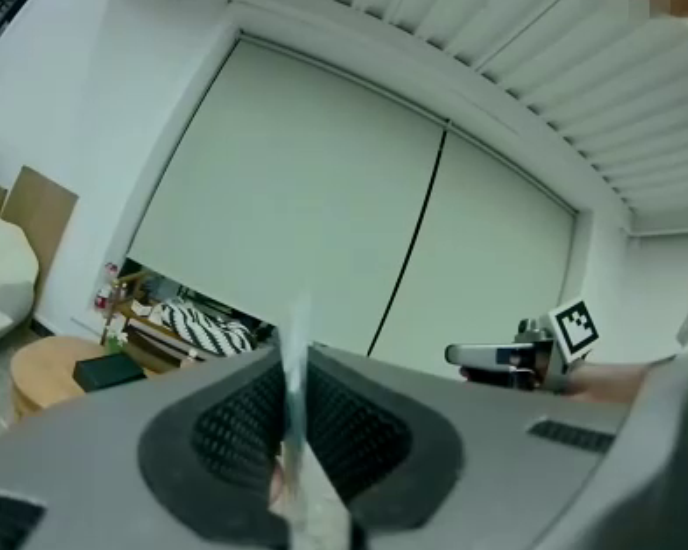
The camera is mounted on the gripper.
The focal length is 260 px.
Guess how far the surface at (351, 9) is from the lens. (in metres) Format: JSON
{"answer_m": 1.28}

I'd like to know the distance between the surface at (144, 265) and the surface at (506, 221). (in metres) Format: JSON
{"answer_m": 2.80}

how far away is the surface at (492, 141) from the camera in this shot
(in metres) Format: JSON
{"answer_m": 1.94}

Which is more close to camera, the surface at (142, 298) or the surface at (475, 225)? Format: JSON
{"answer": "surface at (142, 298)"}

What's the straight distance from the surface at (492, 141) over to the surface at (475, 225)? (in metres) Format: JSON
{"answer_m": 0.73}

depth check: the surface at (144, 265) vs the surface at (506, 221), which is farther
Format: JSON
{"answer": "surface at (506, 221)"}

